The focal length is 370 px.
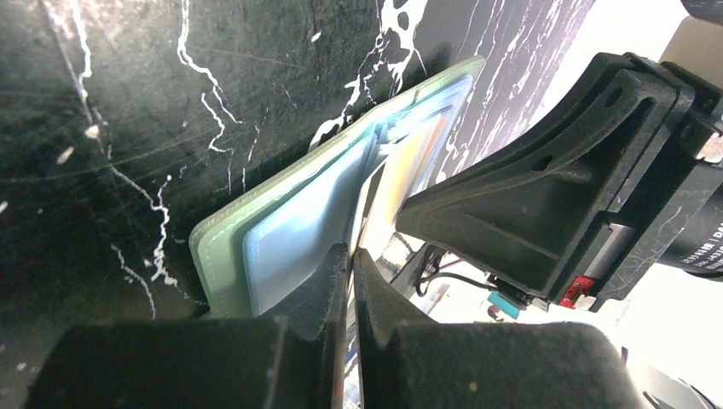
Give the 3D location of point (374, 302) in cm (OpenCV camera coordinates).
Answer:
(0.5, 2.2, 8.7)

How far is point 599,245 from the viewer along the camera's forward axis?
147mm

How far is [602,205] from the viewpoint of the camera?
0.141 metres

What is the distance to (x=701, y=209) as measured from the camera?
13.4 cm

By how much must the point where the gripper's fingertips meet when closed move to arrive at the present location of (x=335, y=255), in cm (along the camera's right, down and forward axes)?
(-0.4, -0.1, -2.2)

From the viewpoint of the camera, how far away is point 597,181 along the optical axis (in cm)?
14.2

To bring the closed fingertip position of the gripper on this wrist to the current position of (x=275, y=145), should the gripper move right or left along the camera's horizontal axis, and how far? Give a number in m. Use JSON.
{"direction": "left", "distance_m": 0.019}

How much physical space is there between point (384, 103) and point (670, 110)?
9.3 centimetres

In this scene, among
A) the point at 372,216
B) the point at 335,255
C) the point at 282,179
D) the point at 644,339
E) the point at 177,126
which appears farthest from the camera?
the point at 644,339

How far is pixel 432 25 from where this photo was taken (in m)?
0.138

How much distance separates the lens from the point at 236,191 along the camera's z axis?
97mm

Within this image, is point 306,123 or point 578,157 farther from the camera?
point 578,157

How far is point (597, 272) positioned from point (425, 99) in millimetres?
103

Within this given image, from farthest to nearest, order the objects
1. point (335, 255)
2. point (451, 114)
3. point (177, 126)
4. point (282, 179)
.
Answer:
point (451, 114) → point (335, 255) → point (282, 179) → point (177, 126)

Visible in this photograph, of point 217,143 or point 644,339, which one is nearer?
point 217,143

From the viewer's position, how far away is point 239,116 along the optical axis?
3.30 inches

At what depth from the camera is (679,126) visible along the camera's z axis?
0.397 feet

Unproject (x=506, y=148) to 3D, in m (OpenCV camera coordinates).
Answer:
(0.073, -0.028, 0.175)

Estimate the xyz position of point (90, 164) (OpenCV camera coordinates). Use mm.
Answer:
(-45, -8, 62)

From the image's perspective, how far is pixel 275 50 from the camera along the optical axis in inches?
3.25

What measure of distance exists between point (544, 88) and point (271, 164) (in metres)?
0.525

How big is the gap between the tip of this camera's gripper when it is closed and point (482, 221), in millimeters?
71

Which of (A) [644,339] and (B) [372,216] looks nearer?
(B) [372,216]

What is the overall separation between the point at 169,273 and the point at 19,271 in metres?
0.033

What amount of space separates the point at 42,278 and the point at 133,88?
38 millimetres

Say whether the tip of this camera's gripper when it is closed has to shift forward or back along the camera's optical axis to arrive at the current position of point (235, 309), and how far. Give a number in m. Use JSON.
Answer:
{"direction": "back", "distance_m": 0.033}

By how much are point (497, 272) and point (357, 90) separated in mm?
118
